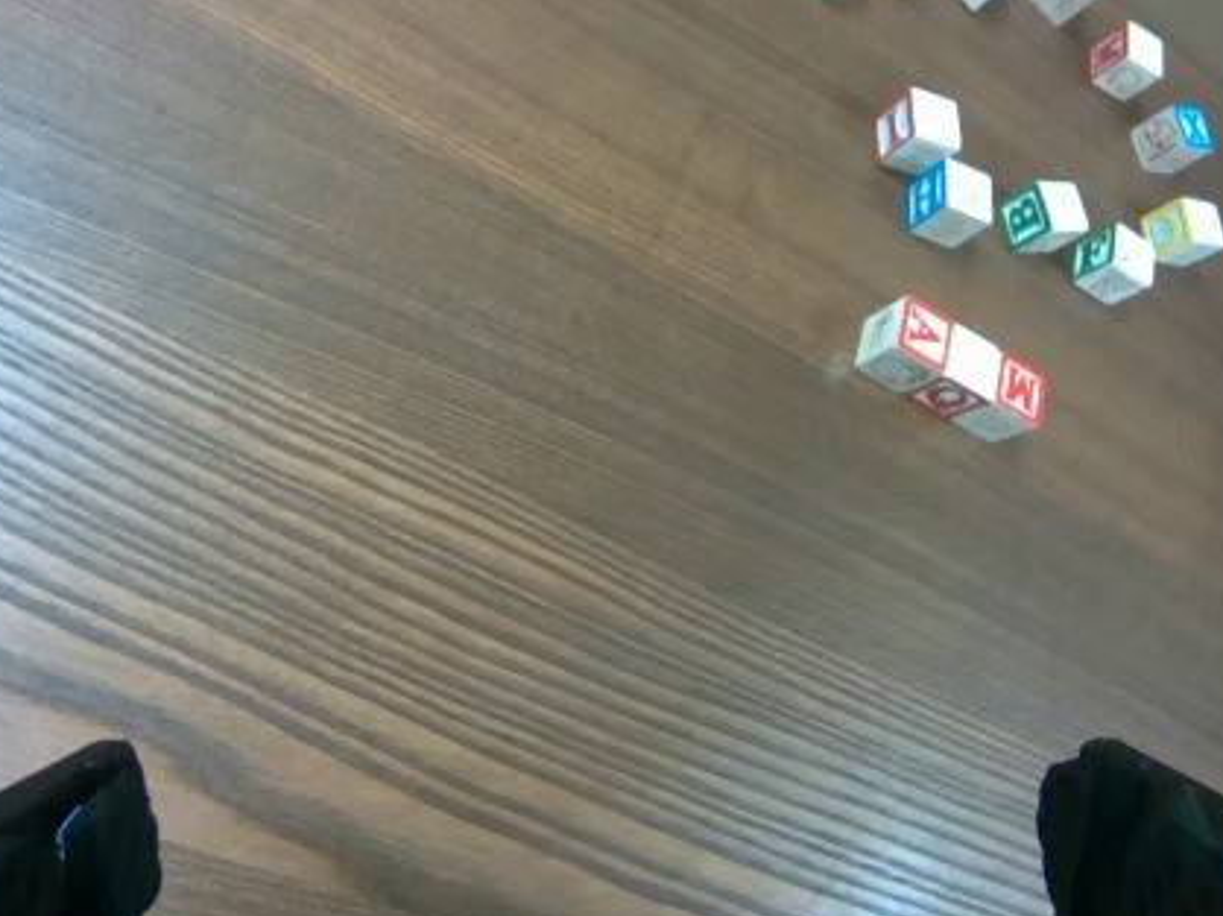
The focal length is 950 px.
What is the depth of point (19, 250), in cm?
31.3
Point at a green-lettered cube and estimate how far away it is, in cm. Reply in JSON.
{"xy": [1116, 264], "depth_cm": 50.8}
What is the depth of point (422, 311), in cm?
36.5
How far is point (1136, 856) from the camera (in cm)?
8.4
